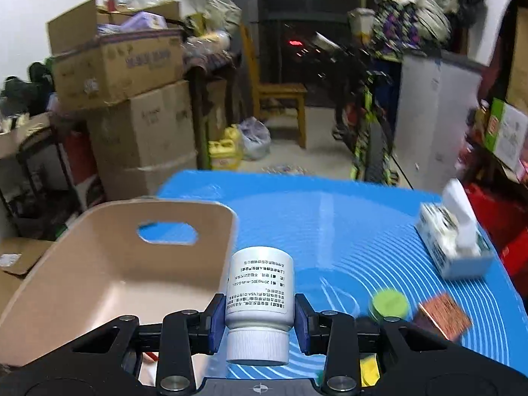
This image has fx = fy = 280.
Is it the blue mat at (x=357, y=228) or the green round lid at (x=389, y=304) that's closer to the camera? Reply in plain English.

From the camera's viewpoint, the closer of the blue mat at (x=357, y=228) and the green round lid at (x=389, y=304) is the green round lid.

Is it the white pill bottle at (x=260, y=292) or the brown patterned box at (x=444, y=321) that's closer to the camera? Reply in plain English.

From the camera's viewpoint, the closer of the white pill bottle at (x=260, y=292) and the brown patterned box at (x=444, y=321) is the white pill bottle.

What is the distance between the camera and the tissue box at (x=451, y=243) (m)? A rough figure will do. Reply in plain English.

The camera is separated from the tissue box at (x=451, y=243) by 0.34 m.

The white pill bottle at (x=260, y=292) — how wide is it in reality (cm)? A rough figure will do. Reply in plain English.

A gripper closing on the white pill bottle at (x=260, y=292) needs an opening of about 3 cm.

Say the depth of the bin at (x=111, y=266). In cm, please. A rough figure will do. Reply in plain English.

From the viewpoint of this photo, the bin at (x=111, y=266) is 35 cm away.

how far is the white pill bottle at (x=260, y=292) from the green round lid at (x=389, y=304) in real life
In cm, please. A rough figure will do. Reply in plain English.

distance from the green round lid at (x=389, y=304) to the white pill bottle at (x=260, y=292) is roughly 25 cm

